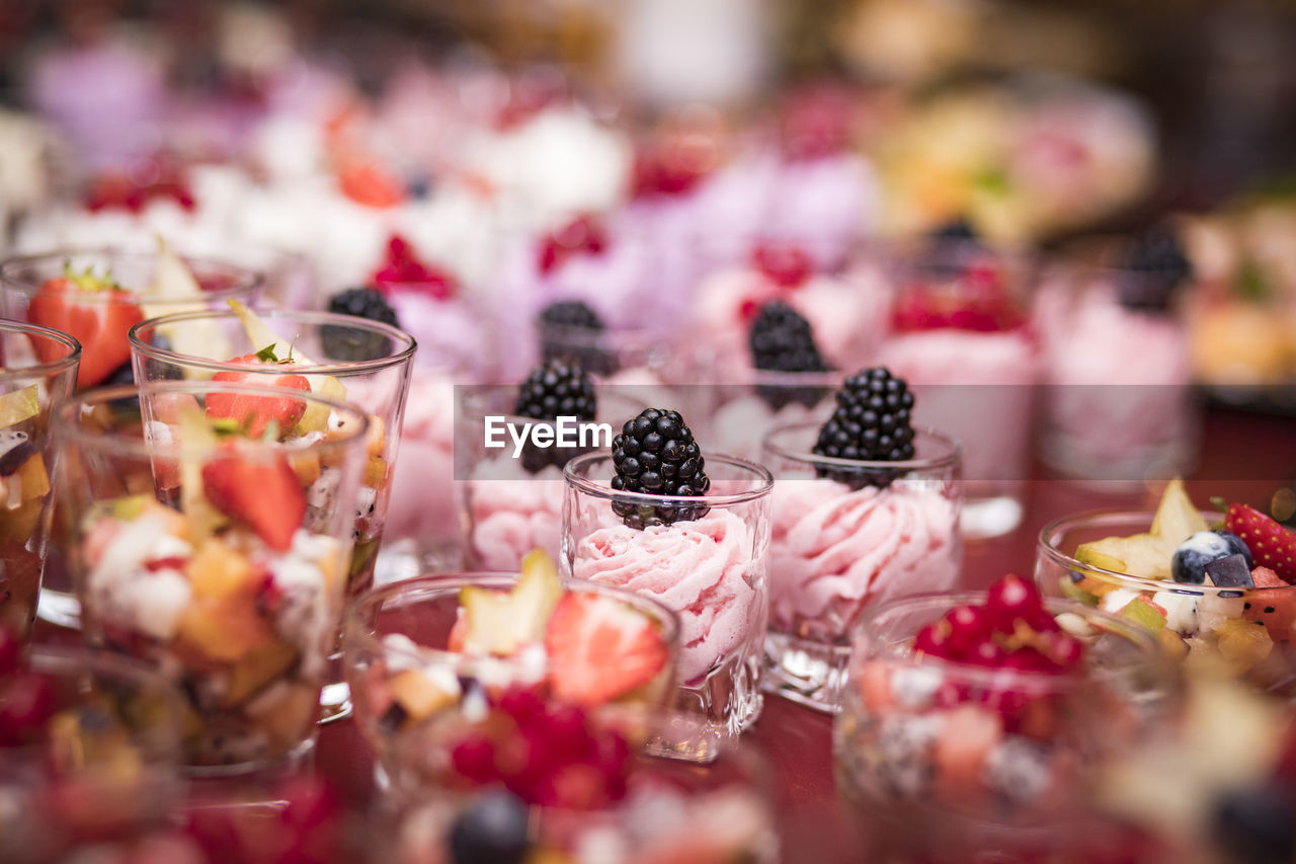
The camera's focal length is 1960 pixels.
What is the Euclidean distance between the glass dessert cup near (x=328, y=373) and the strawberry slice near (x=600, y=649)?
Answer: The glass dessert cup near (x=328, y=373) and the strawberry slice near (x=600, y=649) are 92 mm apart.
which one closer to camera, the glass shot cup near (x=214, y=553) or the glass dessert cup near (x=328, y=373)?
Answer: Comparing the glass shot cup near (x=214, y=553) and the glass dessert cup near (x=328, y=373), the smaller distance from the camera belongs to the glass shot cup.
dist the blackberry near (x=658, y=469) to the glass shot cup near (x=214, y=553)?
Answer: Taking depth into account, the blackberry near (x=658, y=469) and the glass shot cup near (x=214, y=553) are 101 mm apart.
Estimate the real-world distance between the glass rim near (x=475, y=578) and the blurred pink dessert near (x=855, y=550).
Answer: The actual distance between the glass rim near (x=475, y=578) and the blurred pink dessert near (x=855, y=550) is close to 98 mm.
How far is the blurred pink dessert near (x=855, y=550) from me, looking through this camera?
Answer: Measured from the camera, the blurred pink dessert near (x=855, y=550) is 448 mm away.
